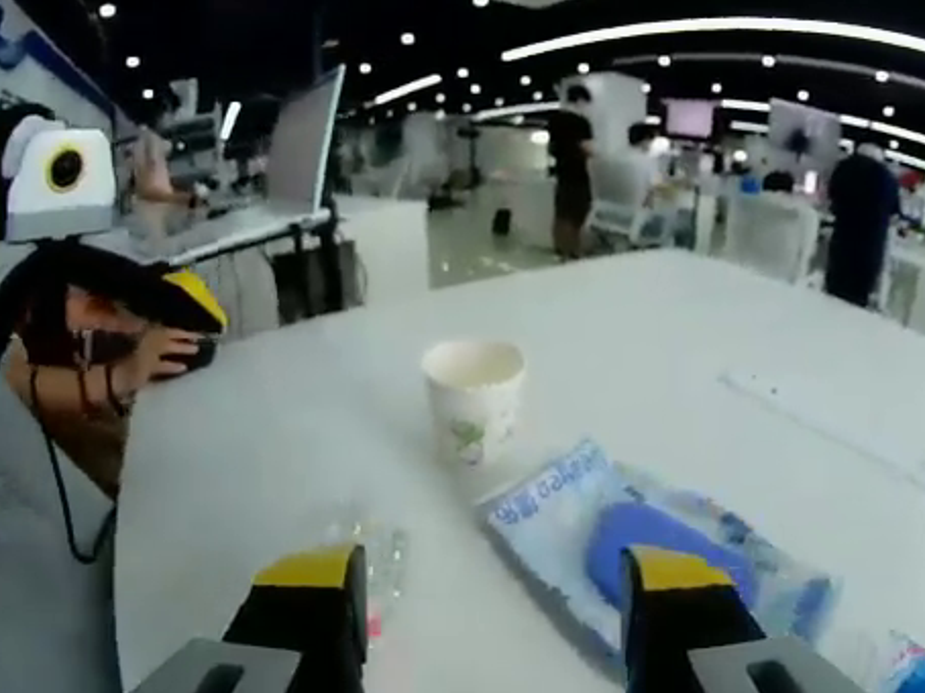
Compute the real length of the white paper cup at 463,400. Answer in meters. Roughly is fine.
0.09
